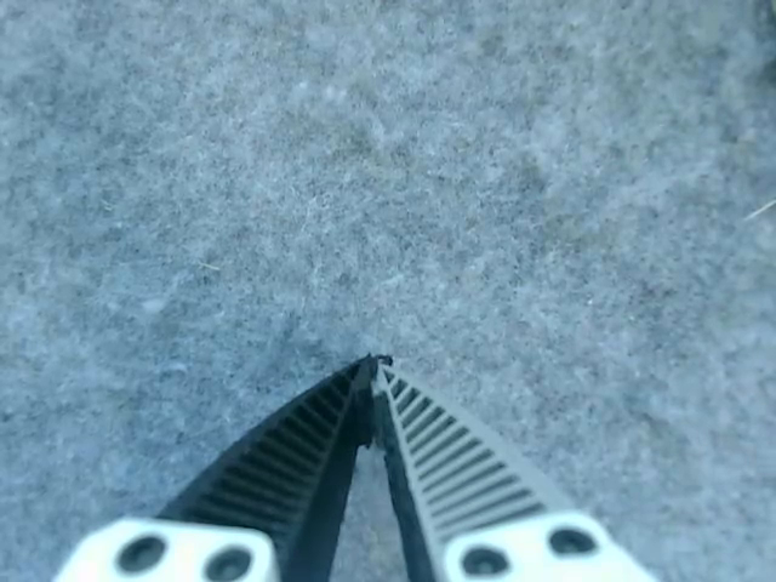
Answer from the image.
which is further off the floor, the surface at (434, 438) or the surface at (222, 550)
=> It's the surface at (222, 550).
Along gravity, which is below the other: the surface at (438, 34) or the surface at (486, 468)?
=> The surface at (438, 34) is lower.
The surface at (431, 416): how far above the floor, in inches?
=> It's 1.2in up.
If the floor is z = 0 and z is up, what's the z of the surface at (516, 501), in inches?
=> It's 2.0in up.
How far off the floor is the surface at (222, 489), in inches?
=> Its height is 2.0in.
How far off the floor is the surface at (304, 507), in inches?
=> Its height is 1.9in.
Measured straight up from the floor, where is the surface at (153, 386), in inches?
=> Its height is 0.0in.
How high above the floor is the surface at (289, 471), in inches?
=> It's 1.6in up.
